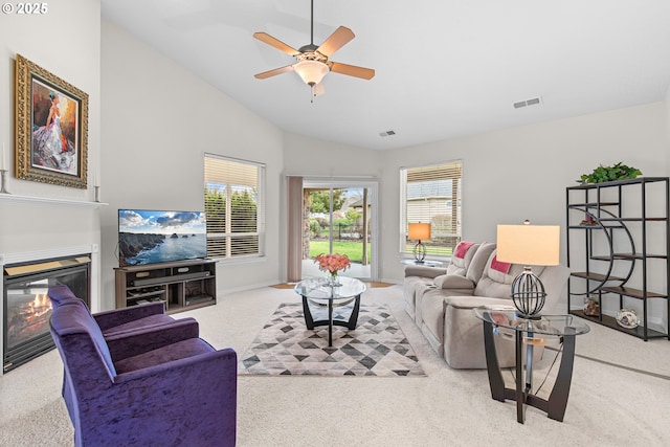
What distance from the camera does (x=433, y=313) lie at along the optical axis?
293cm

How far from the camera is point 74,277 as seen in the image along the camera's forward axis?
3.26 metres

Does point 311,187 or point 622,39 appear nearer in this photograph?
point 622,39

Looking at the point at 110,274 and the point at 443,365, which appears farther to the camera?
the point at 110,274

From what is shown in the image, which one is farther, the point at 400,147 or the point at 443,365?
the point at 400,147

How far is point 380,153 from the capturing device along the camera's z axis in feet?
21.2

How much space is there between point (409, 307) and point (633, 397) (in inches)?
83.0

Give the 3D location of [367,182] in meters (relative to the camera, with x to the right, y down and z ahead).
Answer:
(0.65, -0.80, 6.43)

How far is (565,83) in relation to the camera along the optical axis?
3514 mm

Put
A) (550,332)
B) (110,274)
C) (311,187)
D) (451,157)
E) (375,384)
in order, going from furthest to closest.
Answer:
(311,187)
(451,157)
(110,274)
(375,384)
(550,332)

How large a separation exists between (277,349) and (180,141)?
3.34 m

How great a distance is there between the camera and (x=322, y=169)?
6.37 metres

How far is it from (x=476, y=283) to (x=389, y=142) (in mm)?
3207

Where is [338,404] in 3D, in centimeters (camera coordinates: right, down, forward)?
(2, 119, 216)

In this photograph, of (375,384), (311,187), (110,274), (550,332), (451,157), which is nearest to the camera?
(550,332)

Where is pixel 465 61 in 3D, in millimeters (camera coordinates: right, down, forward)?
(1322, -1646, 3326)

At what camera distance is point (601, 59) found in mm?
3070

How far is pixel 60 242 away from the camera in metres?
3.05

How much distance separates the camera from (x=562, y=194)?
173 inches

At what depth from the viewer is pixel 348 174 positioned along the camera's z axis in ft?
21.0

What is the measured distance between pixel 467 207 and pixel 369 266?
7.31ft

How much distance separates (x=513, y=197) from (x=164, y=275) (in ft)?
16.4

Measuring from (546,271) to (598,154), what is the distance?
246 cm
